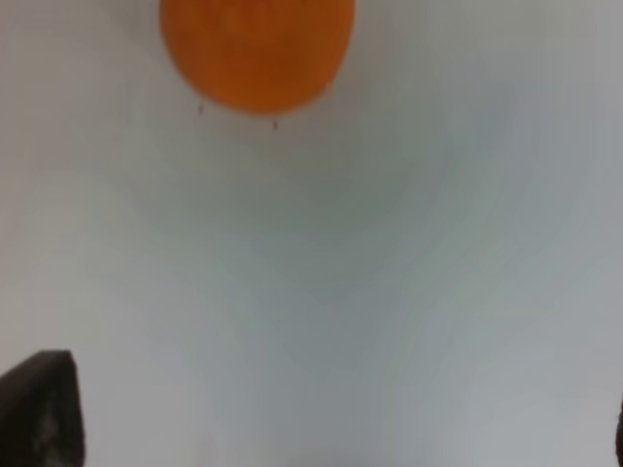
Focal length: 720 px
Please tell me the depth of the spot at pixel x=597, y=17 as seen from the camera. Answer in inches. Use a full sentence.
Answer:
The spot at pixel x=597, y=17 appears at a camera distance of 13.7 inches.
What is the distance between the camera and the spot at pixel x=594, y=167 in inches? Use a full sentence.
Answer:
Relative to the camera, the spot at pixel x=594, y=167 sits at a depth of 13.7 inches.
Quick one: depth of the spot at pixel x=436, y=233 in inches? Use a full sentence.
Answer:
The camera sees the spot at pixel x=436, y=233 at a depth of 13.7 inches.
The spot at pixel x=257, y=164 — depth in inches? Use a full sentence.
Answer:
From the lens, the spot at pixel x=257, y=164 is about 13.8 inches away.
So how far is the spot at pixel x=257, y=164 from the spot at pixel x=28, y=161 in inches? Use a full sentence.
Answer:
The Euclidean distance from the spot at pixel x=257, y=164 to the spot at pixel x=28, y=161 measures 4.3 inches.
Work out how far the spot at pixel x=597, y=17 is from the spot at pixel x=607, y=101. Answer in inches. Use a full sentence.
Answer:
The actual distance between the spot at pixel x=597, y=17 and the spot at pixel x=607, y=101 is close to 1.6 inches.
